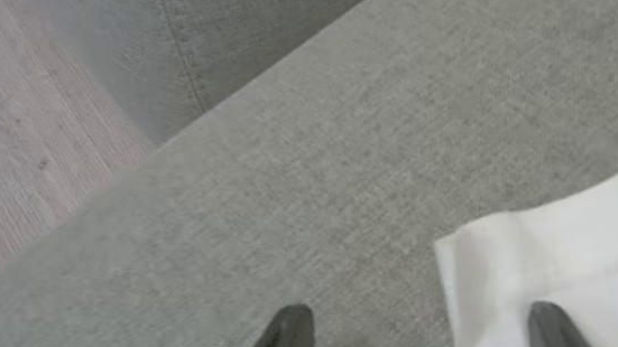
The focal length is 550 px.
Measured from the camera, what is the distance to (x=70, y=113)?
690 mm

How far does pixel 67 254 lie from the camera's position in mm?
152

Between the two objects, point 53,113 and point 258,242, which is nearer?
point 258,242

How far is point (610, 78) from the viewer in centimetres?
12.4

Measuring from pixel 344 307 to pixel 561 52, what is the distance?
8.3 centimetres

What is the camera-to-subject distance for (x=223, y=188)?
0.145m

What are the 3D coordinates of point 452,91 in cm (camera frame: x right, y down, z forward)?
(3.6, -2.1, 13.8)

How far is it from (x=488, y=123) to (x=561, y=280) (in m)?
0.043

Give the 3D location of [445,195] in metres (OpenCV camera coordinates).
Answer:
(0.031, 0.005, 0.122)

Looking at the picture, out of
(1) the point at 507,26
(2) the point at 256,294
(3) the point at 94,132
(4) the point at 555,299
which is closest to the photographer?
(4) the point at 555,299

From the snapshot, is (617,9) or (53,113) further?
(53,113)

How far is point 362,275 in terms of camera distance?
0.386 feet

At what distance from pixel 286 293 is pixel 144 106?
241 millimetres

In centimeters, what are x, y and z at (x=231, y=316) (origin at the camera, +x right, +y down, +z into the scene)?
(-1.7, 3.2, 12.3)

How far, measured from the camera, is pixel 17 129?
69.9 centimetres

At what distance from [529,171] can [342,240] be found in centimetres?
4.5

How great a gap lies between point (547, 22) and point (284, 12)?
0.161 meters

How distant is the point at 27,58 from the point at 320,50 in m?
0.679

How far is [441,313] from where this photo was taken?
0.107 meters

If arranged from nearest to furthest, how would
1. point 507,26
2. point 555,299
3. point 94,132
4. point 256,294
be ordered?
point 555,299
point 256,294
point 507,26
point 94,132

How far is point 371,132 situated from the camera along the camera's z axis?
139mm

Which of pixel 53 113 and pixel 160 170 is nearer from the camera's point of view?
pixel 160 170

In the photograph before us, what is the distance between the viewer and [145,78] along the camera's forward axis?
31.5cm
